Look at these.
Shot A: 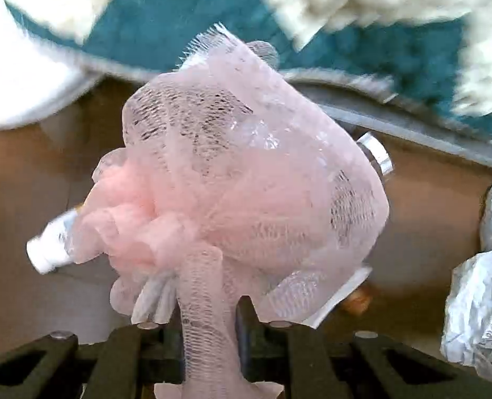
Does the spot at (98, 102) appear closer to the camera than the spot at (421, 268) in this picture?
Yes.
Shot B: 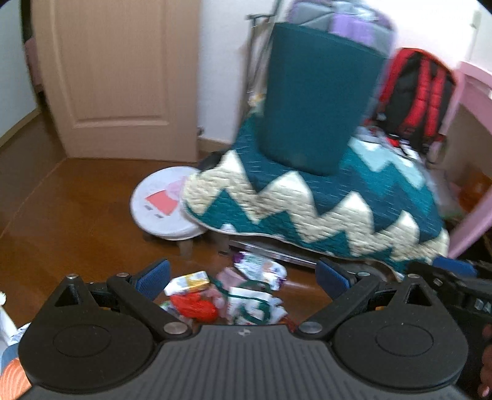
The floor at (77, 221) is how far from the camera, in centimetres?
77.7 cm.
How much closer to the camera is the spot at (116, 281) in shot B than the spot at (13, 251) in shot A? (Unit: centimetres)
31.1 cm.
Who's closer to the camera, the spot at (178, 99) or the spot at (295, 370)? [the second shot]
The spot at (295, 370).
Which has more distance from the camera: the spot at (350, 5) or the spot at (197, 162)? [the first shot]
The spot at (350, 5).
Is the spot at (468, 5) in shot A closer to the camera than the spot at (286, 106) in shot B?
Yes.
